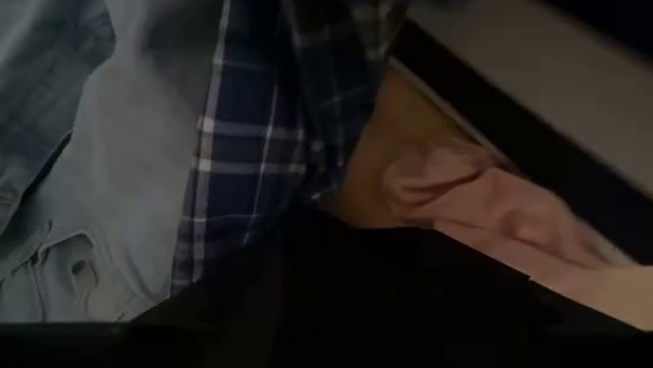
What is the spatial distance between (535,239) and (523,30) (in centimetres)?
14.2

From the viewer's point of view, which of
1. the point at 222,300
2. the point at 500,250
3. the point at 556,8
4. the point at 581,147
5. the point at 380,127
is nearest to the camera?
the point at 222,300

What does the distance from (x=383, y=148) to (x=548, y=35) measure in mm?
162

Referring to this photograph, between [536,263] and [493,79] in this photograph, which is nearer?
[493,79]

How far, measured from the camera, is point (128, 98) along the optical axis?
7.95 inches

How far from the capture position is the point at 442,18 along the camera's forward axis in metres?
0.204

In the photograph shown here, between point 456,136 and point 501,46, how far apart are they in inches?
4.91

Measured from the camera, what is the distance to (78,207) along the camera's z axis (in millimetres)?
249

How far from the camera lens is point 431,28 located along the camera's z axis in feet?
0.715

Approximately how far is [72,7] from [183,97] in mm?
140

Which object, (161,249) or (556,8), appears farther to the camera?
(161,249)

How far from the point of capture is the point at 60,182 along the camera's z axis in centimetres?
26.0

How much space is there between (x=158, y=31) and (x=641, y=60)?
0.211m

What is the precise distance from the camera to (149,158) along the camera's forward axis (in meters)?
0.211

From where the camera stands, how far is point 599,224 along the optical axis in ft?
0.768

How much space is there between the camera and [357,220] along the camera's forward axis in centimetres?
28.7

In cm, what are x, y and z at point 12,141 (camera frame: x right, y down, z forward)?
(-21.0, -2.8, 24.8)

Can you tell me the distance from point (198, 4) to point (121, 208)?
0.402 feet

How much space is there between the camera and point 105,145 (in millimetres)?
205

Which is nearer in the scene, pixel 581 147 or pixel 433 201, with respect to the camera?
pixel 581 147

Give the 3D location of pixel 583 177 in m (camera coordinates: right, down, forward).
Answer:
(0.138, -0.004, 0.212)

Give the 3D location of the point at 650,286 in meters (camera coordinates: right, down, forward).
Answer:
(0.209, 0.066, 0.257)

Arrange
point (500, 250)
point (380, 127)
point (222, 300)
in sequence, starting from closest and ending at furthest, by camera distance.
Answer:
point (222, 300) < point (500, 250) < point (380, 127)
